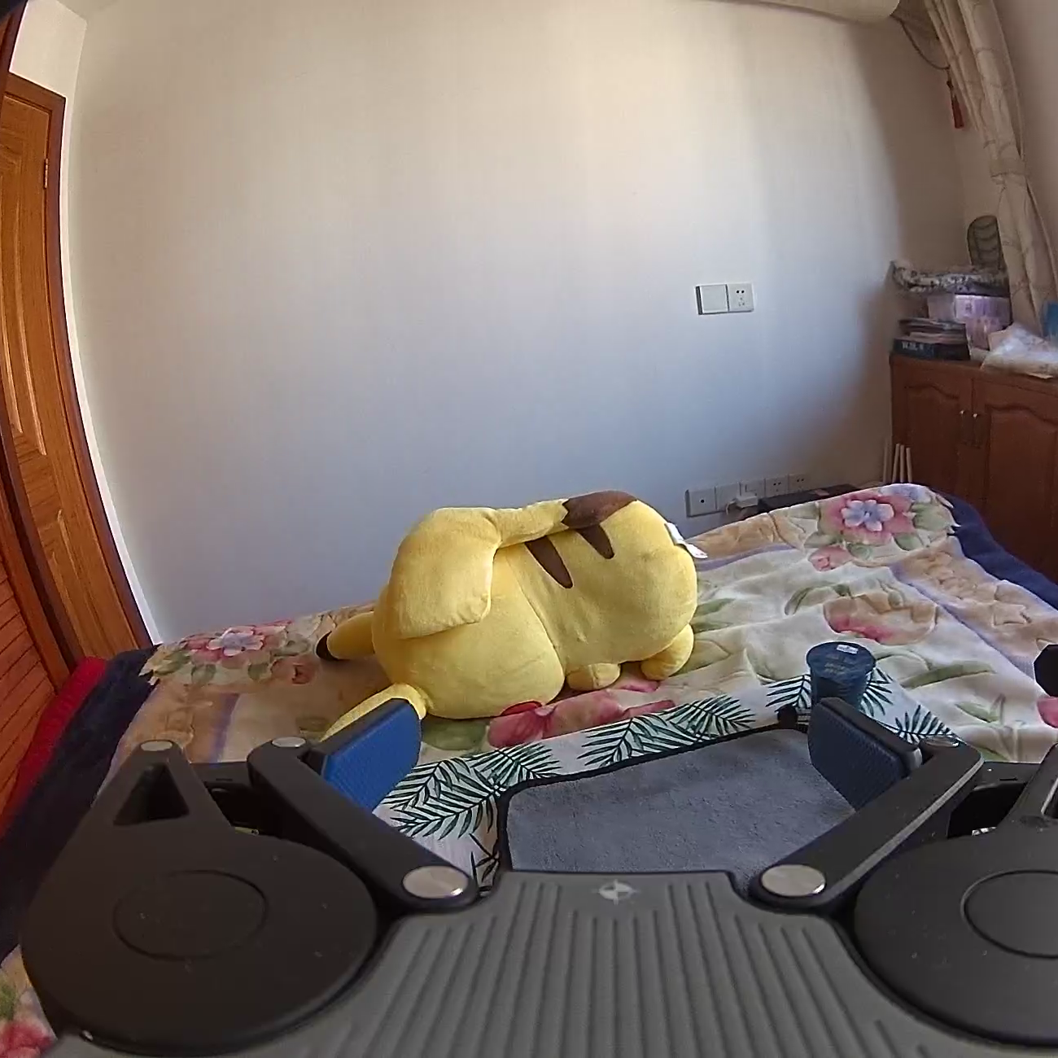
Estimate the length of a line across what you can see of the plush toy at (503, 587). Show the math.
True size ≈ 20.8 cm
Endpoints: (495, 510), (516, 702)
Size in pixels = √((516 − 495)² + (702 − 510)²) = 193 px
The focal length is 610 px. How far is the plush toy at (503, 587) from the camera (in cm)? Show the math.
Depth = focal length × true size / size in pixels = 610 × 20.8 / 193 = 65.7 cm
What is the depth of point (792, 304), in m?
1.598
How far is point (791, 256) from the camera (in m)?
1.543
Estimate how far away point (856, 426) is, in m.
1.778
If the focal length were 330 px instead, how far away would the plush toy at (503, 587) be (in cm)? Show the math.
Depth = focal length × true size / size in pixels = 330 × 20.8 / 193 = 35.6 cm
